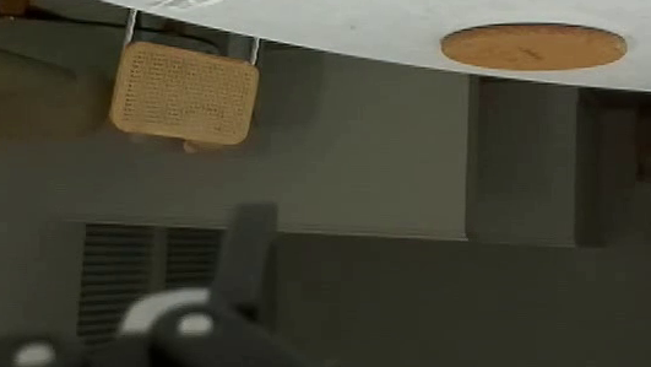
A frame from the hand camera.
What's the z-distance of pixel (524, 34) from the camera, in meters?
~0.89m
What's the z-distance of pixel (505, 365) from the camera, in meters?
~6.50m
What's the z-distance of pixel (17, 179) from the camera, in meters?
~5.57m
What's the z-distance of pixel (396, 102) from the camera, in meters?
~6.11m
